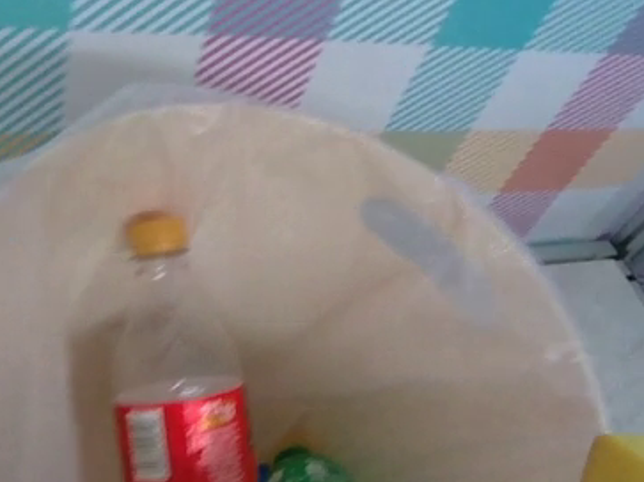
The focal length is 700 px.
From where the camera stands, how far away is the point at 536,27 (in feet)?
1.804

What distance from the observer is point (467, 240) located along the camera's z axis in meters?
0.347

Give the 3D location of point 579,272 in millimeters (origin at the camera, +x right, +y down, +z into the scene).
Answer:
(283, 34, 824)

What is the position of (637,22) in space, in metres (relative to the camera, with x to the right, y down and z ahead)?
(0.251, -0.177, 0.588)

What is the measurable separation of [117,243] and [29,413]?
0.115 metres

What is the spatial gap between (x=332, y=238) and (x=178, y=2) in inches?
6.83

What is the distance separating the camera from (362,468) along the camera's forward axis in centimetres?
42.2

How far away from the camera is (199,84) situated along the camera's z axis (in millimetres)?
474

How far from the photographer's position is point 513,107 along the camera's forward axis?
622mm

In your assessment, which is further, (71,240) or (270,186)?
(270,186)

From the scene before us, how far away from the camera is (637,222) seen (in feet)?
2.886

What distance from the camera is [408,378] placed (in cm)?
38.8

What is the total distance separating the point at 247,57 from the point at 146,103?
0.533 ft

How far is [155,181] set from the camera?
14.03 inches

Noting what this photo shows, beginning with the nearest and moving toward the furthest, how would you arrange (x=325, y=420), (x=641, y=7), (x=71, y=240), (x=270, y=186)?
(x=71, y=240)
(x=270, y=186)
(x=325, y=420)
(x=641, y=7)

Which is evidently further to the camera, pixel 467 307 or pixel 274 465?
pixel 274 465

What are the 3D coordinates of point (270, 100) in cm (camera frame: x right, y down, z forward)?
(-3.9, -10.4, 51.2)

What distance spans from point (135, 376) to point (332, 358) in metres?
0.129

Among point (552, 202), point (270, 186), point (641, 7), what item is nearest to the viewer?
point (270, 186)

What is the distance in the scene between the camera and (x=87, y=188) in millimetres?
317

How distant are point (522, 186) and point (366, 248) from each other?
0.399 m

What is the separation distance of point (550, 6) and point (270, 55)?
8.54 inches

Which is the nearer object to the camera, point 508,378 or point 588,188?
point 508,378
